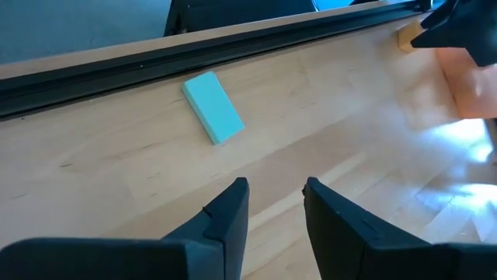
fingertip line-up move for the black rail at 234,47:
1.0 inches to the left / 2.3 inches up.
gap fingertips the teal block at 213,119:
5.1 inches.
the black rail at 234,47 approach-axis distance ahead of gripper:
6.3 inches.
